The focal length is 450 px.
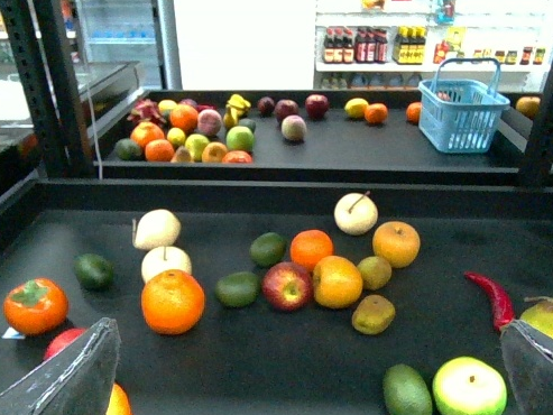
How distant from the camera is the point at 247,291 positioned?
735mm

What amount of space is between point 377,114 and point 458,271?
0.942 meters

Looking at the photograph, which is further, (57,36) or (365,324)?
(57,36)

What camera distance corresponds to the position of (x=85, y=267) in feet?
2.490

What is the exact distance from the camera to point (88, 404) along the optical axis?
0.083 m

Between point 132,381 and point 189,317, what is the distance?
119mm

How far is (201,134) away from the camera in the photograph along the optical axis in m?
1.523

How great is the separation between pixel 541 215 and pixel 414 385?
26.50 inches

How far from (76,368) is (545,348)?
0.089 m

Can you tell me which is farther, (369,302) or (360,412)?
(369,302)

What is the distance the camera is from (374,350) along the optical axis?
65.8 cm

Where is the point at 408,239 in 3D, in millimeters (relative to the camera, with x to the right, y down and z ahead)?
(248, 61, 838)

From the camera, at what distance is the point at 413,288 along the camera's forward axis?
0.792 metres

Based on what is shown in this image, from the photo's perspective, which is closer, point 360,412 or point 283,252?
point 360,412

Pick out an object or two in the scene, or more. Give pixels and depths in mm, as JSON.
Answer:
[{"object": "red apple", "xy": [289, 285], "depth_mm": 716}, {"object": "small dull green fruit", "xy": [374, 270], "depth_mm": 772}, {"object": "orange", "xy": [312, 248], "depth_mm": 803}, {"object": "rounder yellow fruit", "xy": [396, 243], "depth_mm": 832}, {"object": "lemon", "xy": [357, 109], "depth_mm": 1727}]

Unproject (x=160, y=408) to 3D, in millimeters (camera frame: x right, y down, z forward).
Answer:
(-151, 263, 564)

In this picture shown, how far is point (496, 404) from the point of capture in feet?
1.703

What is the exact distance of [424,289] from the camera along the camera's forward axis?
78.9 centimetres
